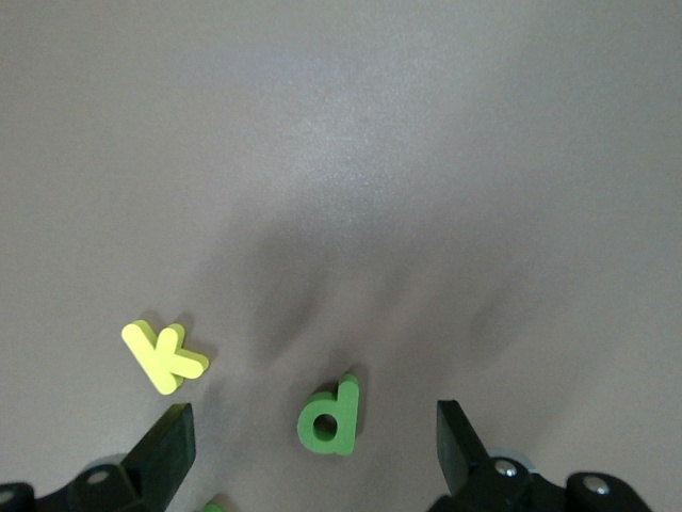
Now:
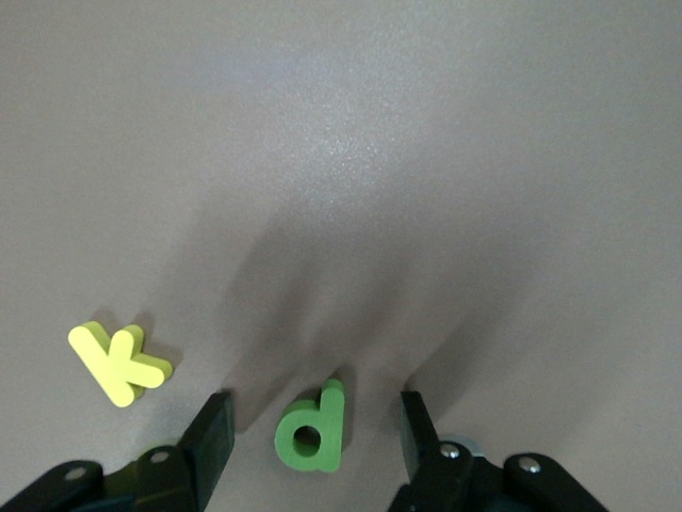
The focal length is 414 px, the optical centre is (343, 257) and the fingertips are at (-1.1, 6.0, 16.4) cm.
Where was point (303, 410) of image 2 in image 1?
[323, 401]
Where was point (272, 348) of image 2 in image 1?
[296, 346]
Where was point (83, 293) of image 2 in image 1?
[132, 295]
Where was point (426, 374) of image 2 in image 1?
[431, 371]
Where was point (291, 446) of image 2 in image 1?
[311, 431]
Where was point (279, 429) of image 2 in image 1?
[301, 416]
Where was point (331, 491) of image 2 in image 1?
[346, 472]
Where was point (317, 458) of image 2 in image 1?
[333, 442]
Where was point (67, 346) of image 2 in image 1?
[120, 340]
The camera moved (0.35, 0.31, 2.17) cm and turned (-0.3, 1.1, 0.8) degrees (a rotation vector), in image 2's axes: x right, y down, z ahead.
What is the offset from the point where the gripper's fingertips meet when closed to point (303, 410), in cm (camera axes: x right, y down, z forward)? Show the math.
Same point in image 1: (323, 401)
Lens distortion: small
Without the rotation = (323, 401) rotated by (0.3, -1.1, -0.8) degrees = (317, 399)
Parallax in x = 317 − 303 = 14 px
Pixels from centre = 317 − 343 = -26 px
Depth = (focal length × move right − pixels from centre × move ahead) / parallax = (414 × 0.35 − (-26) × 2.17) / 14 = (144.9 − (-56.42)) / 14 = 201.32 / 14 = 14.4 cm
Right of the camera = (x − centre x) × depth / focal length = (303 − 343) × 14.4 / 414 = -1.4 cm
Down from the camera = (y − centre y) × depth / focal length = (410 − 257) × 14.4 / 414 = 5.3 cm
From the fingertips = (right, down, depth) − fingertips = (-1.4, 5.3, 14.4) − (-1.1, 6.0, 16.4) = (-0.3, -0.7, -2.0) cm
If I closed now, would that point be between the fingertips? yes
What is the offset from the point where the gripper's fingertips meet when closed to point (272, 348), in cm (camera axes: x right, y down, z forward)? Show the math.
Same point in image 1: (296, 346)
Lens distortion: small
Without the rotation = (296, 346) rotated by (0.3, -1.1, -0.8) degrees = (289, 345)
Parallax in x = 289 − 272 = 17 px
Pixels from centre = 289 − 343 = -54 px
Depth = (focal length × move right − pixels from centre × move ahead) / parallax = (414 × 0.35 − (-54) × 2.17) / 17 = (144.9 − (-117.18)) / 17 = 262.08 / 17 = 15.4 cm
Right of the camera = (x − centre x) × depth / focal length = (272 − 343) × 15.4 / 414 = -2.6 cm
Down from the camera = (y − centre y) × depth / focal length = (348 − 257) × 15.4 / 414 = 3.4 cm
From the fingertips = (right, down, depth) − fingertips = (-2.6, 3.4, 15.4) − (-1.1, 6.0, 16.4) = (-1.5, -2.6, -1.0) cm
If I closed now, would that point be between the fingertips? no
